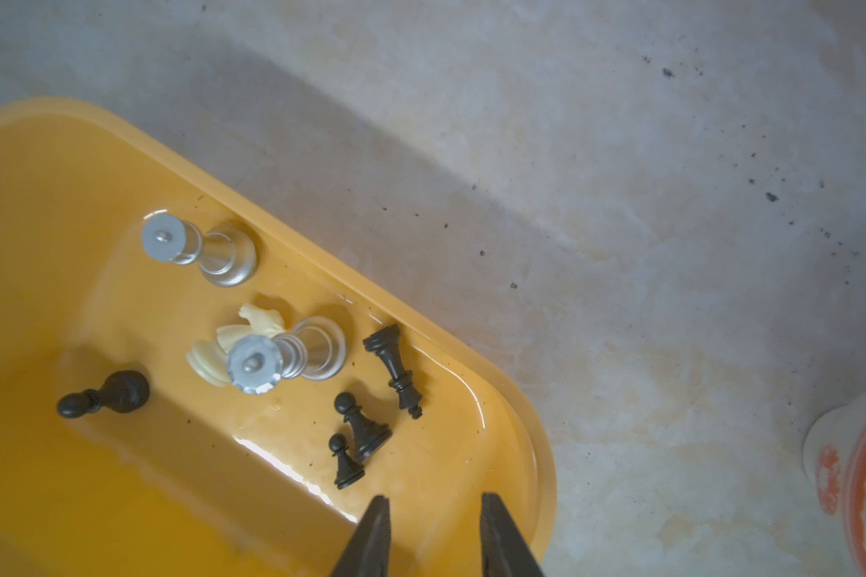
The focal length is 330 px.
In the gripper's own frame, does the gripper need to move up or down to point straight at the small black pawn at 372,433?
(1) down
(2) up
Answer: 1
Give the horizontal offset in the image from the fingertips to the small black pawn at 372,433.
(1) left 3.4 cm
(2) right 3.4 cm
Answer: 1
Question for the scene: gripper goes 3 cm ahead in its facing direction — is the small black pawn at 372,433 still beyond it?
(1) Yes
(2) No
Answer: 1
